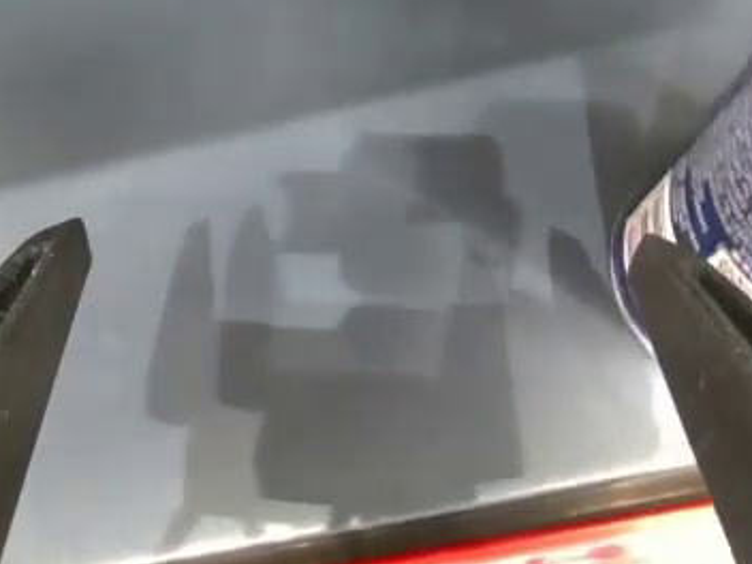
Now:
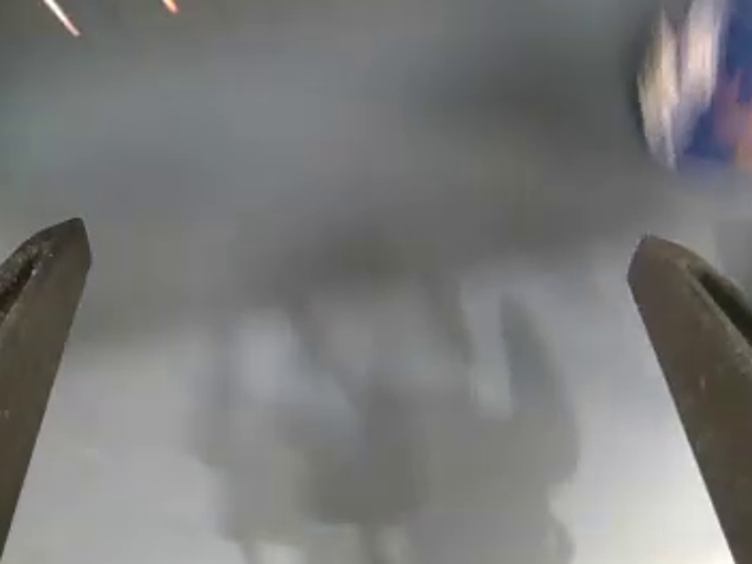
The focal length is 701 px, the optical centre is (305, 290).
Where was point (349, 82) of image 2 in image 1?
out of view
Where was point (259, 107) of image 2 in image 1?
out of view
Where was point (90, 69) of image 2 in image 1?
out of view
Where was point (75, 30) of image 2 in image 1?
out of view
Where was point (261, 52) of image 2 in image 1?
out of view
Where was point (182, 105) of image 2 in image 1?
out of view
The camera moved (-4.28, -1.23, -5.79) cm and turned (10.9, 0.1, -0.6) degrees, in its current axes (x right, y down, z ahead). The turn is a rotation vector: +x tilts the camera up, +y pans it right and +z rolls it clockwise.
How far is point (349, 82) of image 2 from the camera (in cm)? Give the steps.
Match in image 1: out of view, so can't triangulate
Estimated depth ~ 29.9 cm
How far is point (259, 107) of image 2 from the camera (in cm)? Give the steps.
Match in image 1: out of view, so can't triangulate
Estimated depth ~ 30.4 cm
